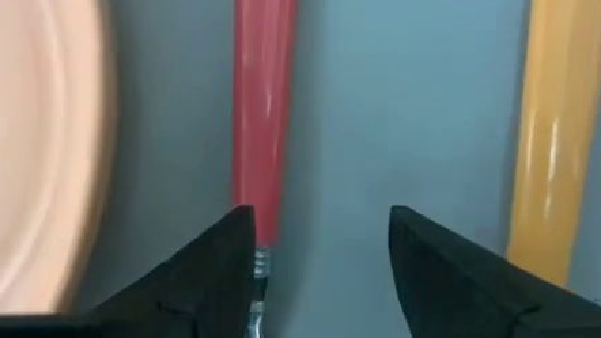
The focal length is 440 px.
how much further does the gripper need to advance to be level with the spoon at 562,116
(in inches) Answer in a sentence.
Along where the gripper points, the separation between its tips and the spoon at 562,116 is 0.7 inches.
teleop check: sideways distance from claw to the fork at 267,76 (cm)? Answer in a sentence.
Measured sideways from the fingers, the position of the fork at 267,76 is 1.5 centimetres left.
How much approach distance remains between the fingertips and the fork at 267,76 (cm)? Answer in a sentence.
Depth-wise, along the approach, the fork at 267,76 lies in front of the fingers by 3.3 centimetres.
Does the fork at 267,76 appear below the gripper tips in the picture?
No.
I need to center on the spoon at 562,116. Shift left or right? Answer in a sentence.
The side of the gripper that the spoon at 562,116 is on is the right.
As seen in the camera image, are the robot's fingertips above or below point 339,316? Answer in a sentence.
The robot's fingertips appear above point 339,316 in the camera image.
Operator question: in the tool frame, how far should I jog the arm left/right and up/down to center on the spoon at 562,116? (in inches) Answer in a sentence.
In the tool frame, pointing the fingers straight at the spoon at 562,116 calls for a shift of 2.6 inches right and 0.9 inches up.
